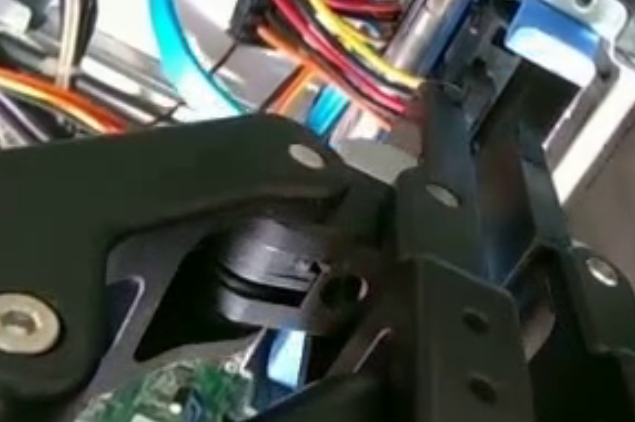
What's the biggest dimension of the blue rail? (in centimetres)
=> 1.8
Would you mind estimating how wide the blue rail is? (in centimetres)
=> 1.0
